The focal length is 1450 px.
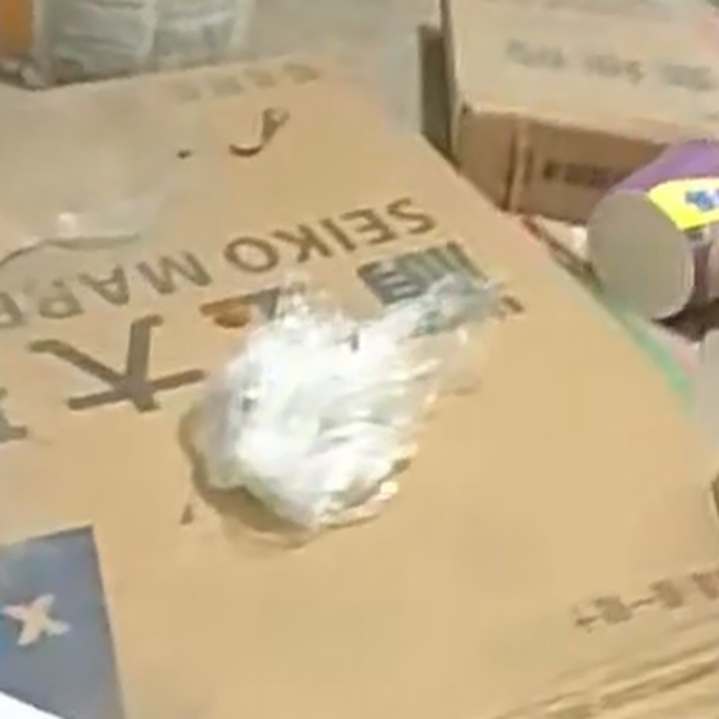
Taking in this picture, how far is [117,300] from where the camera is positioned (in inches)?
44.49

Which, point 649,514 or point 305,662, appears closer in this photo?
point 305,662

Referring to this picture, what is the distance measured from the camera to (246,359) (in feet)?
3.285

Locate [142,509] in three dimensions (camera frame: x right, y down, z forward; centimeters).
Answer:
(-13.9, 9.5, 93.5)

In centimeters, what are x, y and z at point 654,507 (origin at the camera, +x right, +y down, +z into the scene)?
(20.3, 10.1, 101.2)

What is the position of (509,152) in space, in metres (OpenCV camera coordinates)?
(0.142, -0.197, 1.372)

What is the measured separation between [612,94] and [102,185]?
1.841ft

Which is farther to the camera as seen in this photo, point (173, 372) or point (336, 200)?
point (336, 200)

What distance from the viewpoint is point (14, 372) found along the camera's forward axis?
40.90 inches

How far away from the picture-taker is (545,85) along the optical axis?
5.065 feet

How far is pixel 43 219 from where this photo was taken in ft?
3.825

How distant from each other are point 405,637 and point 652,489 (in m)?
0.253

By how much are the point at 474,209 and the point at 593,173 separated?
128 millimetres

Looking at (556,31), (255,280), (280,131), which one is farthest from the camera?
(556,31)

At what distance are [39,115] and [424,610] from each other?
683 mm

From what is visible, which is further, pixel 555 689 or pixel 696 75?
pixel 696 75

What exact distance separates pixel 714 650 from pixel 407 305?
36.4 centimetres

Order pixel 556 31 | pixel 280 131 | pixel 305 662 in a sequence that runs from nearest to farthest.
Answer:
pixel 305 662, pixel 280 131, pixel 556 31

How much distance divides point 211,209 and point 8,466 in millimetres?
394

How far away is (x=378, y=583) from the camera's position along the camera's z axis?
2.960 feet

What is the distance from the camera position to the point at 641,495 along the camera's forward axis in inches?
40.16

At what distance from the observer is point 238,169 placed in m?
1.311

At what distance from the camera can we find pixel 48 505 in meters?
0.929
